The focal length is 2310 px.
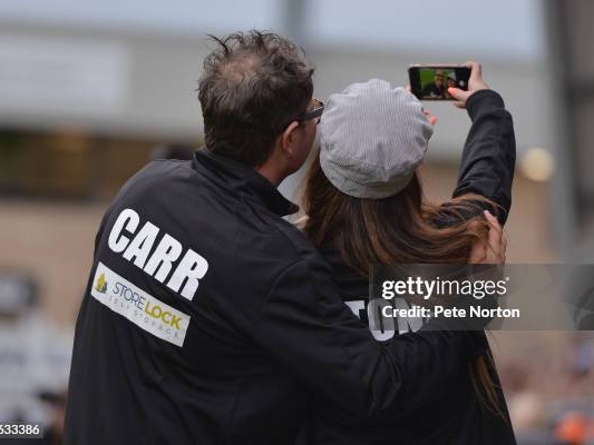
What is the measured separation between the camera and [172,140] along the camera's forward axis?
41.9 meters

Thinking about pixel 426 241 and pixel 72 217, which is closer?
pixel 426 241

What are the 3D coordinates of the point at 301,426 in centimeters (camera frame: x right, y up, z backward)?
(1, -46, -525)

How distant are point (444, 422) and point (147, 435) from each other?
660mm

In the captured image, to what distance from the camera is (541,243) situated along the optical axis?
138 feet

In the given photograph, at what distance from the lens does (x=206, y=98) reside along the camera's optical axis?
522cm

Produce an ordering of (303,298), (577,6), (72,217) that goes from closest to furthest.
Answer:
(303,298) < (577,6) < (72,217)

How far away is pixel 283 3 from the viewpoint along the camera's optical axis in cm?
1708

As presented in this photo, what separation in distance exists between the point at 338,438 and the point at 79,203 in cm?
3842

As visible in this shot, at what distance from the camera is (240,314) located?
497 cm

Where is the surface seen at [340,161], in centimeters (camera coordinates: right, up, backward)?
(10, 14, -522)

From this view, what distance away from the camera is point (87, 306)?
539 cm

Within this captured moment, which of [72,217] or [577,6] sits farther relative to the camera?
[72,217]

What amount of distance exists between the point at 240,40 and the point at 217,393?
2.76 feet

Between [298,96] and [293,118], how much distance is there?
52 millimetres

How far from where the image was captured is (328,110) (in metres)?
5.25

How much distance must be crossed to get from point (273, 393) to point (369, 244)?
1.38 ft

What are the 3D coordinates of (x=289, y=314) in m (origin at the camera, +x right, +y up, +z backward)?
(-0.02, -0.20, -4.91)

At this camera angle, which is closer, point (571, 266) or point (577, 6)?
point (571, 266)

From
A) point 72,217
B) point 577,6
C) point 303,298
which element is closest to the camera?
point 303,298

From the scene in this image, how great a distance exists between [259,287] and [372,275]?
38cm

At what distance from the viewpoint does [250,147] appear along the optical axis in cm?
521

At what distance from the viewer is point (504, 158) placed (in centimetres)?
567
